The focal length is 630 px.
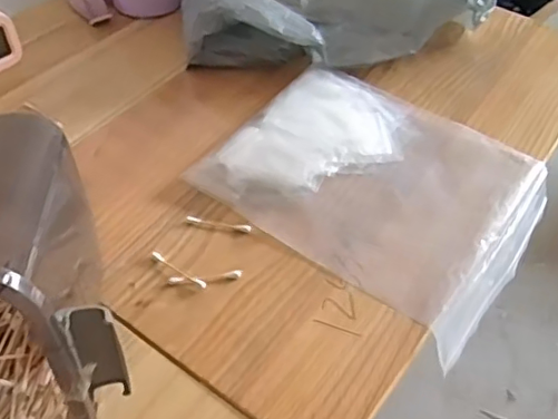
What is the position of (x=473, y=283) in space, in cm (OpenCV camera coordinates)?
(21.1, 8.0, 67.1)

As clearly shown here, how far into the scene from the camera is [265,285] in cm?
64.1

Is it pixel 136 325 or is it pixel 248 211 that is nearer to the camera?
pixel 136 325

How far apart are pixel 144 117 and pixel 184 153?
0.091 meters

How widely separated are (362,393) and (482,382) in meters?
0.668

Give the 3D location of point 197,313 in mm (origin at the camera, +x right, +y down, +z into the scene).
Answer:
(-80, 103, 621)

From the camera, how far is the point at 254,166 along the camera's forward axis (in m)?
0.731

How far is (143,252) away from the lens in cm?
67.1

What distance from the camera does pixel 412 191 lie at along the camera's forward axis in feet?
2.435

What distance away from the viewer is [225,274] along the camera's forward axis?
65.1 centimetres

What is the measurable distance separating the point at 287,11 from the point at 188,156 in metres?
0.235

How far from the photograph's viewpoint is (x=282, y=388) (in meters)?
0.569

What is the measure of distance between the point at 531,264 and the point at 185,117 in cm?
81.8

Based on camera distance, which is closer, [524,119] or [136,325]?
[136,325]

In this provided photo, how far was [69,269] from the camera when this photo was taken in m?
0.561

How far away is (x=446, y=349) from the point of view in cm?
65.1

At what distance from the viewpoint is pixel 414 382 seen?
1.159 meters

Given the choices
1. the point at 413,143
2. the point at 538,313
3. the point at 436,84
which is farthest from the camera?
the point at 538,313

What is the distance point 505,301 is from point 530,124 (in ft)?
1.751

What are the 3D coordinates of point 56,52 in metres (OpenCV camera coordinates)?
(-0.321, -0.226, 0.917)

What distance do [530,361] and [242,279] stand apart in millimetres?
762

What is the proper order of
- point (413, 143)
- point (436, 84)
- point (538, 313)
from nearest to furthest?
1. point (413, 143)
2. point (436, 84)
3. point (538, 313)

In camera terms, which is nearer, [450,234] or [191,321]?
[191,321]
